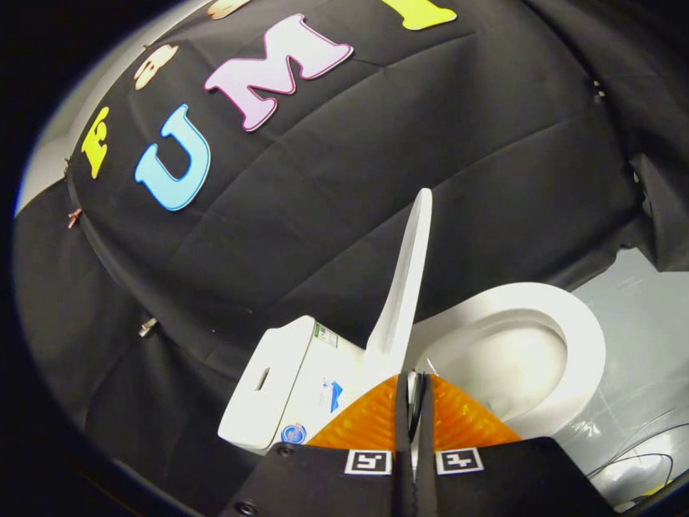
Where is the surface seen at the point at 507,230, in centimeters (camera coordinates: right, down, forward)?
(44.2, -9.4, 65.7)

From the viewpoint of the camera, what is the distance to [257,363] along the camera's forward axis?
557 mm

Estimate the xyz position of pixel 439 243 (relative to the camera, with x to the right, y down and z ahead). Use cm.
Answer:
(25.2, -4.9, 70.3)

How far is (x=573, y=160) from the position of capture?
523 mm

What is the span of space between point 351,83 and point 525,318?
0.71m

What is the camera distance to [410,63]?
19.39 inches

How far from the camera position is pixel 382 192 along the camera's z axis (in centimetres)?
66.6

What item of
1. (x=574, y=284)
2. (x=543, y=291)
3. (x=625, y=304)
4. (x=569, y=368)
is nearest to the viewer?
(x=569, y=368)

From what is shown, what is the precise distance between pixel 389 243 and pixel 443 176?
24.4 cm

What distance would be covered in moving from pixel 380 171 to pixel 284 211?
10.85 inches

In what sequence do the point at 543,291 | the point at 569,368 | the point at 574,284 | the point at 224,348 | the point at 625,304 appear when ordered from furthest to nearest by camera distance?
the point at 224,348 → the point at 574,284 → the point at 625,304 → the point at 543,291 → the point at 569,368

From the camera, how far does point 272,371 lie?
0.49 meters

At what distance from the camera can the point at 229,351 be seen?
1000mm

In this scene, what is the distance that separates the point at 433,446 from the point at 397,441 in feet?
0.04

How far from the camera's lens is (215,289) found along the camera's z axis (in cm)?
86.4

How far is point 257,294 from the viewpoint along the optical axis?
33.28 inches

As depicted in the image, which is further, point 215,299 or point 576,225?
point 215,299

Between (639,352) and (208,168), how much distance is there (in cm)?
131.8

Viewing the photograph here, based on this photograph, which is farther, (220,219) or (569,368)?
(220,219)

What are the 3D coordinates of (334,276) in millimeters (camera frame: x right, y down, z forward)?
(-31, 58, 784)

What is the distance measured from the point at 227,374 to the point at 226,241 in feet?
2.24

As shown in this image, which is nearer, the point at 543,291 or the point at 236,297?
the point at 543,291

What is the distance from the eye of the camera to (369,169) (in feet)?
2.11
